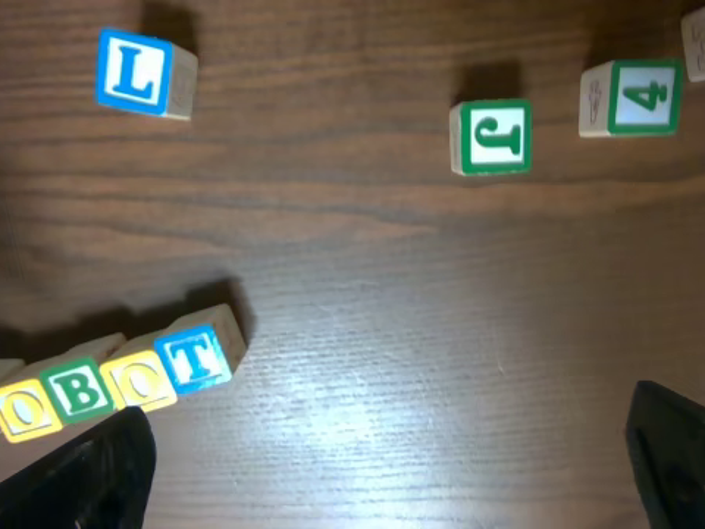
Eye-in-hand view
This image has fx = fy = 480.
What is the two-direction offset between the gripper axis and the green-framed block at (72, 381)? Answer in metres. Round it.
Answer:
left: 0.14 m; down: 0.07 m
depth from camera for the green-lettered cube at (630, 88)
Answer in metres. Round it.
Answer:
0.20 m
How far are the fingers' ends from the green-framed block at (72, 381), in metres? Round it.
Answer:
0.19 m
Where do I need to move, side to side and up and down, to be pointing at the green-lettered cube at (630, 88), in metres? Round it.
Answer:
right: 0.11 m; up: 0.05 m
